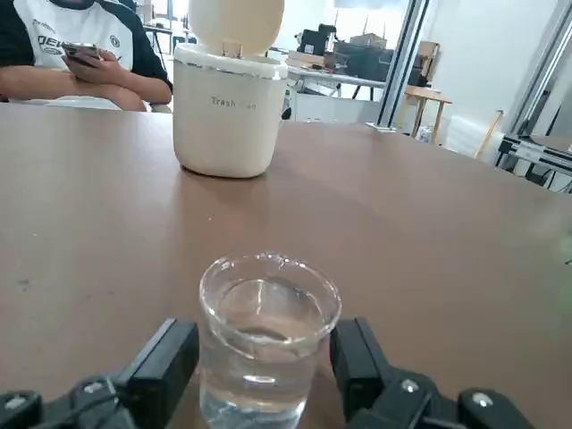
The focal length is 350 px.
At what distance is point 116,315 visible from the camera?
20.9 centimetres

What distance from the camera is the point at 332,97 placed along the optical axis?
2690 mm

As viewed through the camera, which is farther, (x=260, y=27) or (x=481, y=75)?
(x=481, y=75)

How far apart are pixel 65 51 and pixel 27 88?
0.173 m

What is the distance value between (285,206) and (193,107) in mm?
148

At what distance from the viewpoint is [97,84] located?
997 millimetres

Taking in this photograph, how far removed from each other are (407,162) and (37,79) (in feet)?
3.238

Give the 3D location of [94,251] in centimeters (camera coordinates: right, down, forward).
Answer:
(-14.7, 2.5, 25.9)

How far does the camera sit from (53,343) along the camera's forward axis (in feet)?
0.607

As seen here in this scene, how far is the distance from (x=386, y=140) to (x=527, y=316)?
0.557 m

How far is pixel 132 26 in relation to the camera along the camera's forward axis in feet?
3.793

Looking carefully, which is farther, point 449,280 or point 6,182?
point 6,182

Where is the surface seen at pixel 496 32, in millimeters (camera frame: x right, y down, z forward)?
(2190, -1959, 3612)

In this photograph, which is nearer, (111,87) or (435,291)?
(435,291)

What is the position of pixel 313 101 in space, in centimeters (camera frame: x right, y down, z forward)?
(18.8, -89.7, 265.0)

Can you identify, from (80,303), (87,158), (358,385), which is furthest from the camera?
(87,158)

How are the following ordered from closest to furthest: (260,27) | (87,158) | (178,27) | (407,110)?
(87,158)
(260,27)
(407,110)
(178,27)

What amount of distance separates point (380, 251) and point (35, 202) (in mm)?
318

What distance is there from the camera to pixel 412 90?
2.559 meters

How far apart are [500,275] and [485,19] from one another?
4490 millimetres

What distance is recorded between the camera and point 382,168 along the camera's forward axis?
22.59 inches

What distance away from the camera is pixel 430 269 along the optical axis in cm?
31.8

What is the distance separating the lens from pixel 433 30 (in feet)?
14.237
